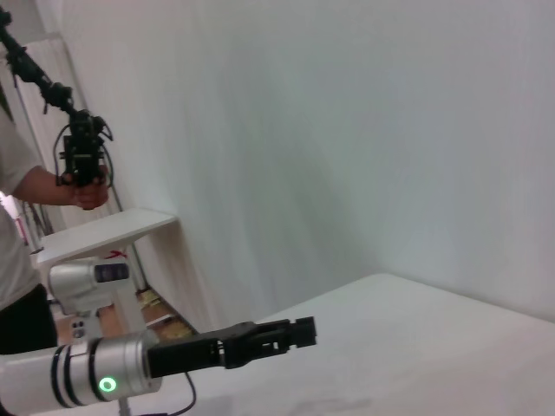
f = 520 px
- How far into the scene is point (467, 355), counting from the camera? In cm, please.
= 57.5
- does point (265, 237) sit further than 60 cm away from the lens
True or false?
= true
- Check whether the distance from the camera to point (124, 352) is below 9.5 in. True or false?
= false
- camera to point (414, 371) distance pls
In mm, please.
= 573
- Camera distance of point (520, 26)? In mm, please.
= 529
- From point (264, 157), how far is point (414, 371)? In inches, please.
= 26.7
